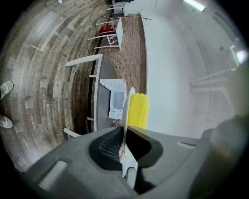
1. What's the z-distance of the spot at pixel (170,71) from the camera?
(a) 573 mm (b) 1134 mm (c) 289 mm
b
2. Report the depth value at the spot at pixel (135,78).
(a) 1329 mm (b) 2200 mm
a
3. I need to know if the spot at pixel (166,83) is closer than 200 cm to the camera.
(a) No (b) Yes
b
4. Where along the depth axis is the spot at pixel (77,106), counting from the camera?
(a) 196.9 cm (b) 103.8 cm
b
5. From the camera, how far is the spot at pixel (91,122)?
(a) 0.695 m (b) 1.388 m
b
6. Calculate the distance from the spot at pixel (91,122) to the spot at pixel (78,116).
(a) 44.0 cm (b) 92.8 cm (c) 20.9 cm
a
